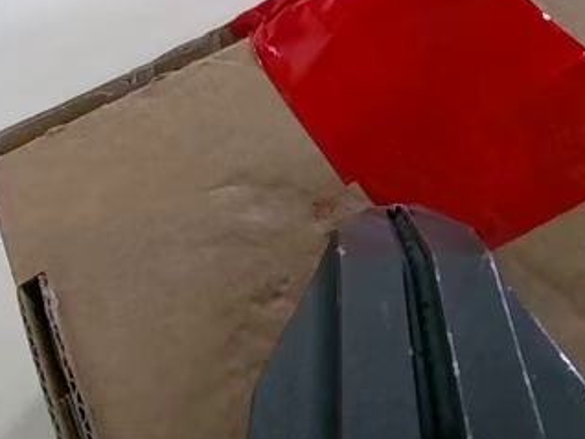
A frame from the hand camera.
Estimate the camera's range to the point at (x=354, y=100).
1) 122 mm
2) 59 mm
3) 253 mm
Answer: 1)
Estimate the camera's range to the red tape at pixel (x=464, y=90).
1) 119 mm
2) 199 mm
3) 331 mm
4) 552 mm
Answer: 1)
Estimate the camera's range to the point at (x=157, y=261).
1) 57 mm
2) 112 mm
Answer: 2)
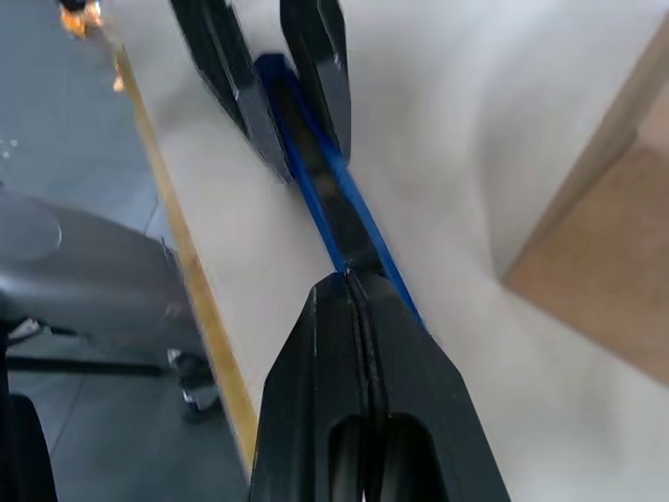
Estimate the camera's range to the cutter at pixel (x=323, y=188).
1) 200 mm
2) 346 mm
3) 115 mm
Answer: 3)
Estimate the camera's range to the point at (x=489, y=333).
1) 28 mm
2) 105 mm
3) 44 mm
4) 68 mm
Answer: 2)
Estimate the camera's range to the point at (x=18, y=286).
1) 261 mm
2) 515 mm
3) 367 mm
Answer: 1)
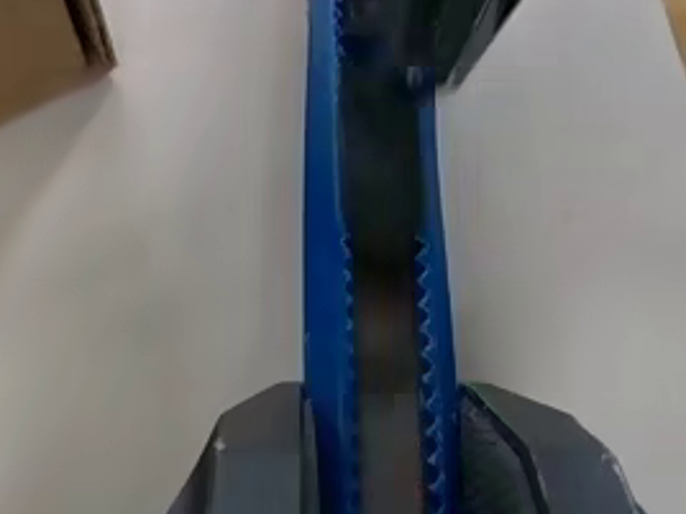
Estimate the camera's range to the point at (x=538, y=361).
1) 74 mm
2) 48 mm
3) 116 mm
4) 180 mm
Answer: 3)
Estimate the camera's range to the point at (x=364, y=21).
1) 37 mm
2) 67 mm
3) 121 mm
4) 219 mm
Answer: 3)
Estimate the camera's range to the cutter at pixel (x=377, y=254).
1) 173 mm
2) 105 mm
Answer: 2)
